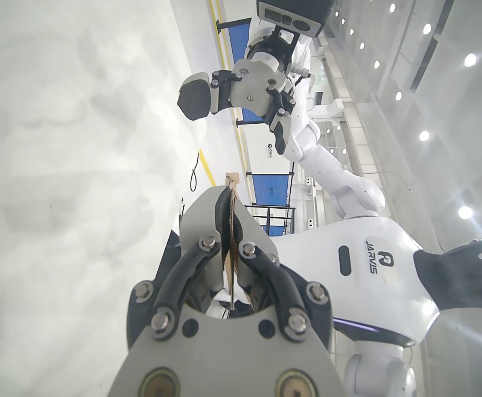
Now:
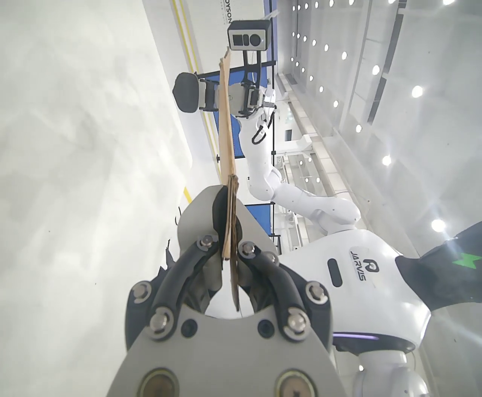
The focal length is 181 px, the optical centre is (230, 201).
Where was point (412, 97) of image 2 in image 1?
[464, 66]
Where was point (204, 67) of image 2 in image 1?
[227, 15]
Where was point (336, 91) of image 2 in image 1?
[378, 49]
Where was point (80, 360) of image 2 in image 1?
[90, 323]
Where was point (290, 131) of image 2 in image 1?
[320, 93]
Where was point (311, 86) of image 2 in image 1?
[350, 41]
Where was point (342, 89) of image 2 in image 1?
[386, 47]
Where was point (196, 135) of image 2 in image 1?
hidden
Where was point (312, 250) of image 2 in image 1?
[324, 234]
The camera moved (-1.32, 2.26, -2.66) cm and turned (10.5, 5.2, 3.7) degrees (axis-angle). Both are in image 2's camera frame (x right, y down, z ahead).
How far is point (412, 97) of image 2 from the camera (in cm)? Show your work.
Same point in image 1: (464, 66)
Lens distortion: too large to triangulate
Estimated depth ≈ 316.0 cm
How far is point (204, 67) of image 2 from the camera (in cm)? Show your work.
Same point in image 1: (227, 15)
Lens distortion: too large to triangulate
Estimated depth ≈ 263.7 cm
